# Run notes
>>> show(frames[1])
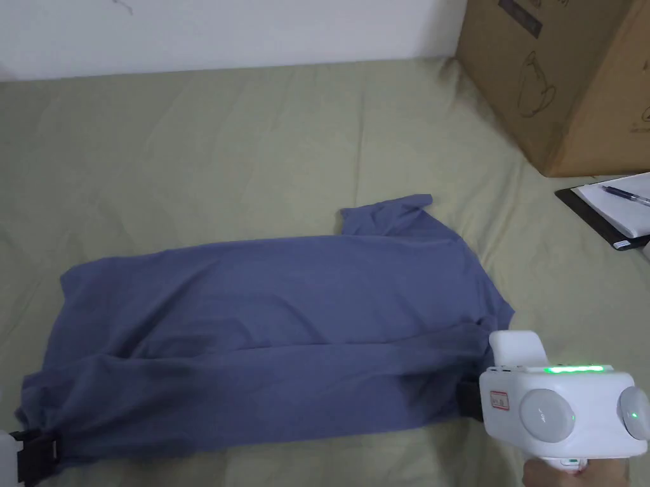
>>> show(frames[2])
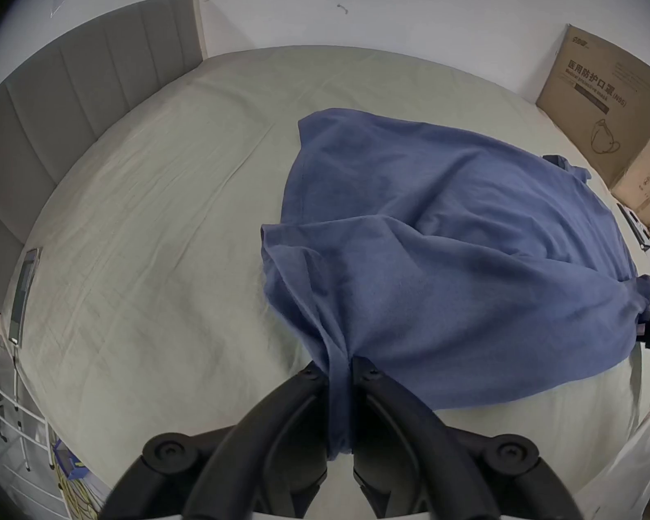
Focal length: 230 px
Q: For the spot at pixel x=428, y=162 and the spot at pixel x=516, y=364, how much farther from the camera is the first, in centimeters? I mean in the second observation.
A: Approximately 10.7 centimetres.
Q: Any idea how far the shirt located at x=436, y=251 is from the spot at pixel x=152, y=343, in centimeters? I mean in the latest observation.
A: Approximately 22.2 centimetres.
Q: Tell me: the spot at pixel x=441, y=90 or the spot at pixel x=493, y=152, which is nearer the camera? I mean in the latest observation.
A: The spot at pixel x=493, y=152.
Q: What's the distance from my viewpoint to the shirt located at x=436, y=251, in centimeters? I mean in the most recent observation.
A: Approximately 15.0 centimetres.
